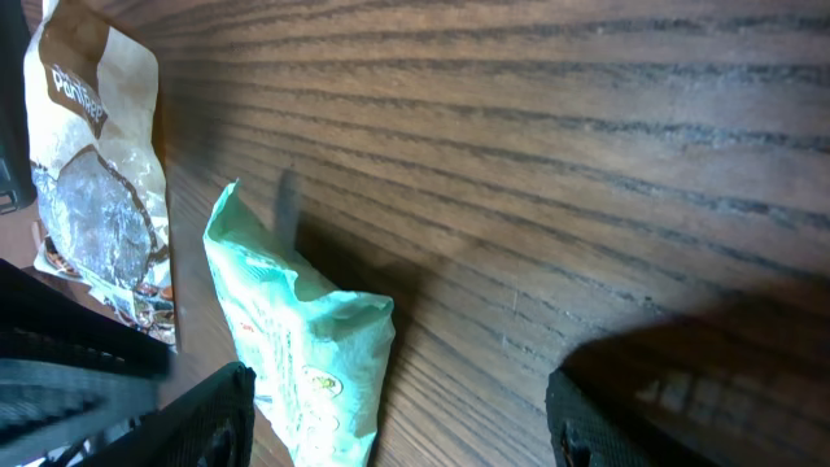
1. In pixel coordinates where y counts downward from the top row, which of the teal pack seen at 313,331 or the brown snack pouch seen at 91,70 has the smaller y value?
the brown snack pouch
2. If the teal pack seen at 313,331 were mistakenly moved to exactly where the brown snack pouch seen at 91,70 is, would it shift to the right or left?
left
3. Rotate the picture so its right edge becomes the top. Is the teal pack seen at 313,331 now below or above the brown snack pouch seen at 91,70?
above
